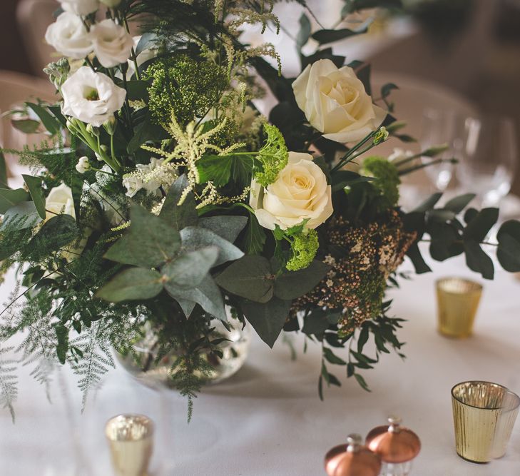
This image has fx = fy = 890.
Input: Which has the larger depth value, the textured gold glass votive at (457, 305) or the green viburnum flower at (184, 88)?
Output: the textured gold glass votive
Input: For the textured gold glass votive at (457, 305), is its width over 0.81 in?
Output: yes
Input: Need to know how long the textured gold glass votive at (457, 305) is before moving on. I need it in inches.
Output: 2.6 in
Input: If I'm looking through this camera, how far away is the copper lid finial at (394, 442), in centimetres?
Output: 68.6 cm
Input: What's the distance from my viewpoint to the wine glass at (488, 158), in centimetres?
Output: 139.5 cm
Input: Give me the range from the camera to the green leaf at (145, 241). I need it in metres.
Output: 0.655 m
